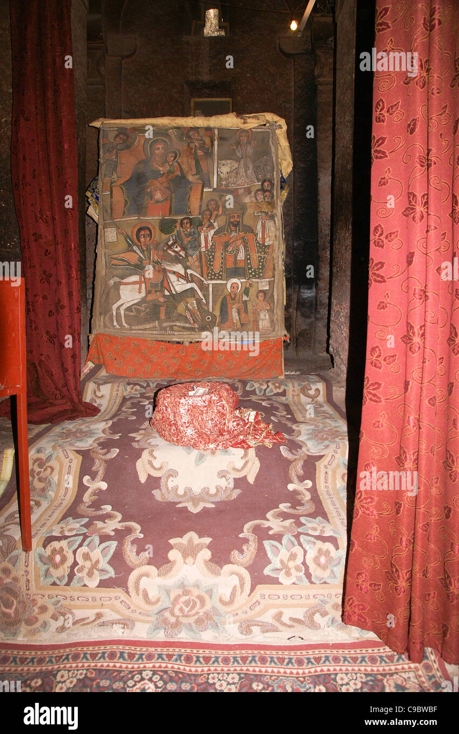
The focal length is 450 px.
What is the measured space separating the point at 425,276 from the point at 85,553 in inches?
75.8

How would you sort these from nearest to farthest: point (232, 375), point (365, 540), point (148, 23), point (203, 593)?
1. point (365, 540)
2. point (203, 593)
3. point (232, 375)
4. point (148, 23)

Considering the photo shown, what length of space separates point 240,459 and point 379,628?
44.6 inches

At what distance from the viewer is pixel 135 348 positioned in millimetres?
4162

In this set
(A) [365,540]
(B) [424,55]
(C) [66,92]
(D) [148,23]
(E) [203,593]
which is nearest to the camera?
(B) [424,55]

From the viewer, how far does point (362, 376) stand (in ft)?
11.8

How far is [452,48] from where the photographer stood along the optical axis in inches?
56.7

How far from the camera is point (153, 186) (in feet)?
14.1

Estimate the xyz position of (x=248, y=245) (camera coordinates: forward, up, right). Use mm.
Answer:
(4292, 1171, 181)

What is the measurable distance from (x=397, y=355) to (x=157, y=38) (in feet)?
23.9

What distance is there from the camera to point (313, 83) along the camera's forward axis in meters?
6.57

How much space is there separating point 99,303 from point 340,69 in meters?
2.92

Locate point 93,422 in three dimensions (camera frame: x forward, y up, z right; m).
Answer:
(3.17, -0.39, -0.96)

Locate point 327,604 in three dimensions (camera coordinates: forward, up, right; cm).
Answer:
(201, -107, 44)

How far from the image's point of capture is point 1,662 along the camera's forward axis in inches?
70.9

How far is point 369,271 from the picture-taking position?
1.57 meters

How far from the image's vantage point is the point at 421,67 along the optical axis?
144cm

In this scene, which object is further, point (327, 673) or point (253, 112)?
point (253, 112)

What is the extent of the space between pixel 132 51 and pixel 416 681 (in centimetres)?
797

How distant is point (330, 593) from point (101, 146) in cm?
420

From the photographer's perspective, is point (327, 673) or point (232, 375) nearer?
point (327, 673)

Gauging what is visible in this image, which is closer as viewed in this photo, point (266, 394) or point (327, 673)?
point (327, 673)

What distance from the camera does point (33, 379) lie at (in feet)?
11.2
